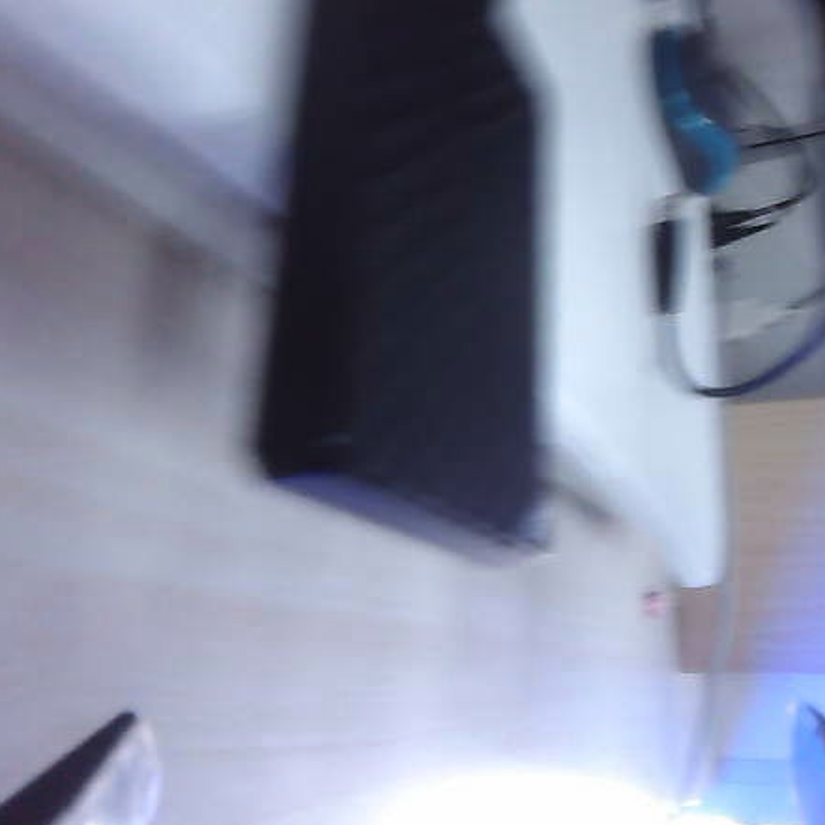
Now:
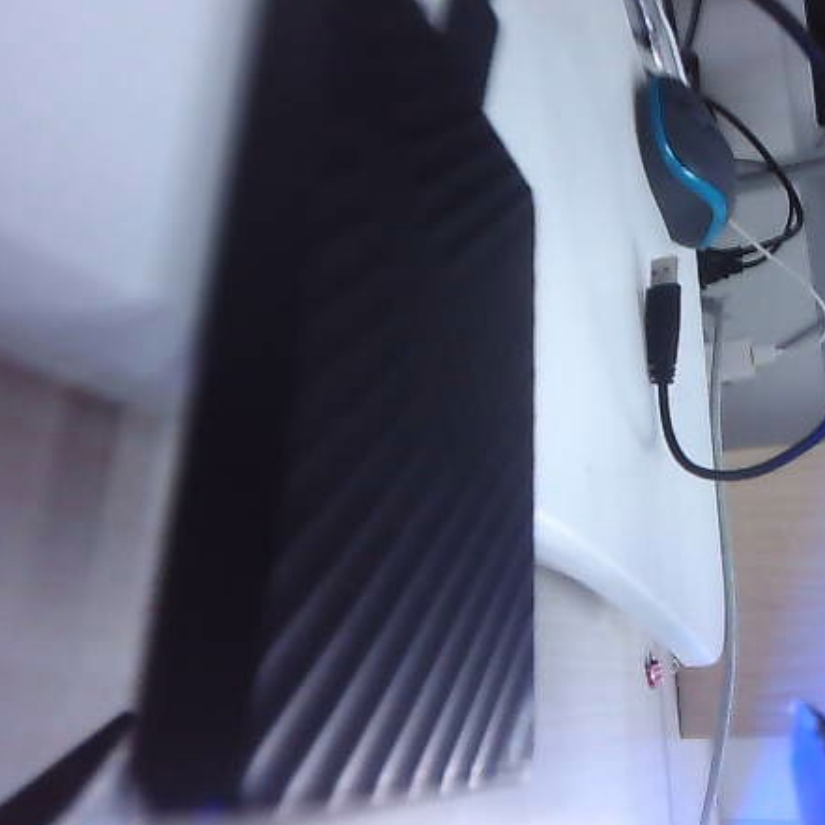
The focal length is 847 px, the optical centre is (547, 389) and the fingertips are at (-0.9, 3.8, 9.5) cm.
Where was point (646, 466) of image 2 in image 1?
[648, 387]
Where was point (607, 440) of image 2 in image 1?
[614, 357]
